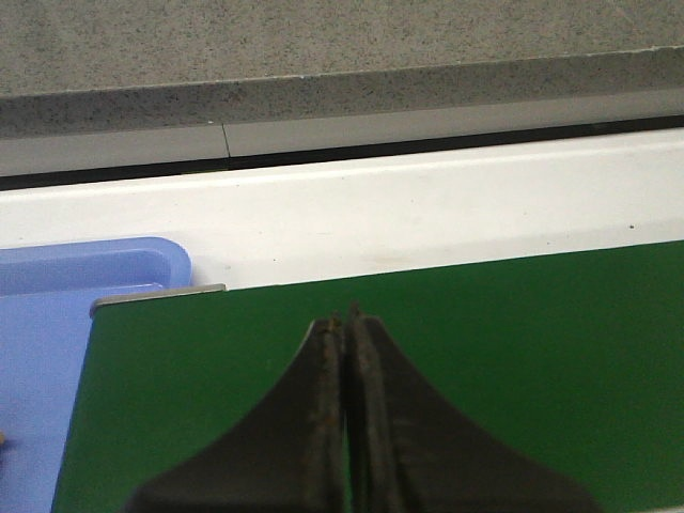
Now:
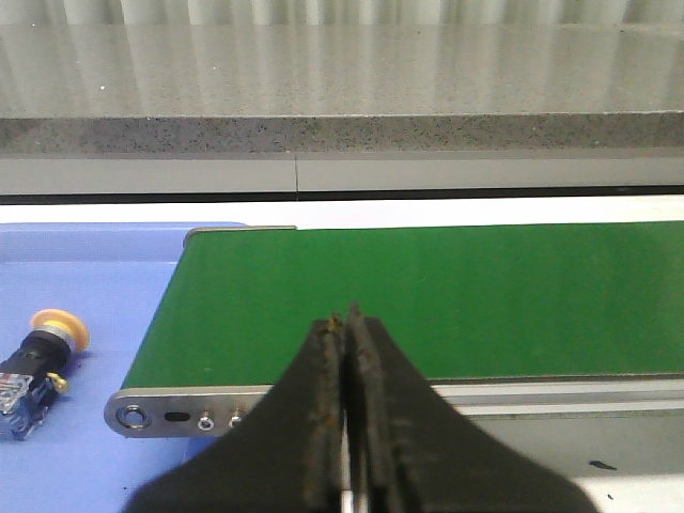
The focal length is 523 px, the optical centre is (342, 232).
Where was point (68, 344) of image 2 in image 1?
out of view
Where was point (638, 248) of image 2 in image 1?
[614, 294]
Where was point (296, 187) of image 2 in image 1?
[228, 153]
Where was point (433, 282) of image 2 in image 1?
hidden
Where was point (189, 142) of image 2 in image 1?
[84, 121]
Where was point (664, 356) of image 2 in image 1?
[633, 486]
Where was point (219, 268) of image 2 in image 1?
[134, 373]
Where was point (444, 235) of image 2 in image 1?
[398, 288]
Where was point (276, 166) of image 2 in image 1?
[199, 135]
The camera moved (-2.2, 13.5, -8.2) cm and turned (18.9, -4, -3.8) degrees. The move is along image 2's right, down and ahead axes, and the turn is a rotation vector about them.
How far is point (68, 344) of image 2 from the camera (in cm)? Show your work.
In image 1: out of view, so can't triangulate
Estimated depth ~ 34.1 cm
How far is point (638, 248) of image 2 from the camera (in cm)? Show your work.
In image 1: (614, 294)
Lens distortion: small
With the camera's turn undone = (614, 294) rotated by (-18.9, 4, 3.8) degrees = (685, 514)
Shift in y = 514 - 248 = 266 px
Pixels from centre = 514 - 232 = 282 px
Depth = (focal length * move down - pixels from centre * move ahead) / shift = (523 * 13.5 - 282 * (-8.2)) / 266 = (7060.5 - (-2312.4)) / 266 = 9372.9 / 266 = 35.2 cm
